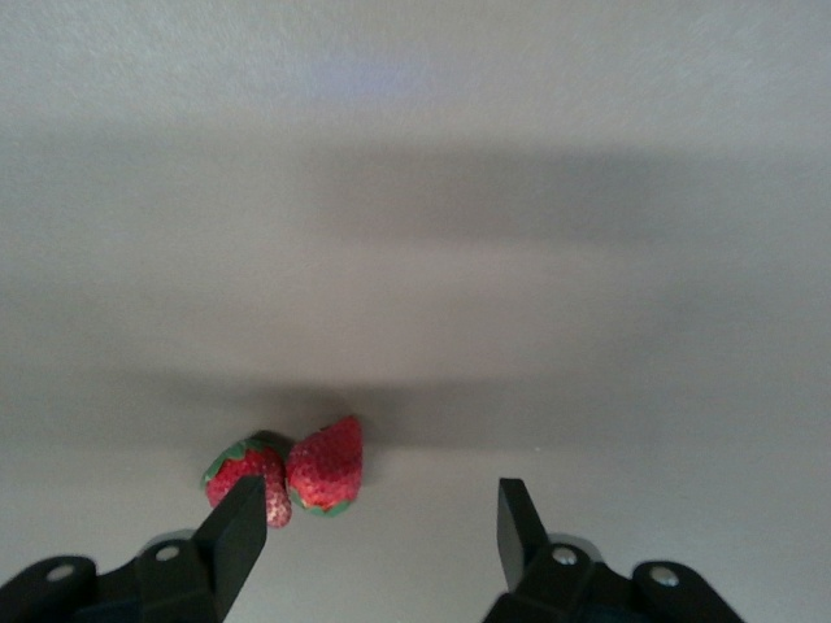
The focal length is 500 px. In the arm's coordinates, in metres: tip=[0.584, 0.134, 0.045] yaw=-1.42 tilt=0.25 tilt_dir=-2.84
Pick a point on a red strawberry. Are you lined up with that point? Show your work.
Red strawberry: at (325, 464)
Going straight down, the gripper lands at: (387, 414)
Offset right in the image ≈ -0.024 m
Offset up in the image ≈ -0.007 m
Image right, in the arm's axes = (cos(yaw), sin(yaw)) = (cos(-1.42), sin(-1.42)) = (0.150, -0.989)
Image up, in the arm's axes = (-sin(yaw), cos(yaw)) = (0.989, 0.150)
Move = offset right * image right + offset up * image up = -0.024 * (0.150, -0.989) + (-0.007) * (0.989, 0.150) = (-0.011, 0.023) m
Target = tip + move = (0.584, 0.134) + (-0.011, 0.023) = (0.573, 0.157) m
Length of the move = sqrt((-0.011)^2 + 0.023^2) = 0.025 m
Lined up (within 0.02 m)? 0.025 >= 0.02, so no
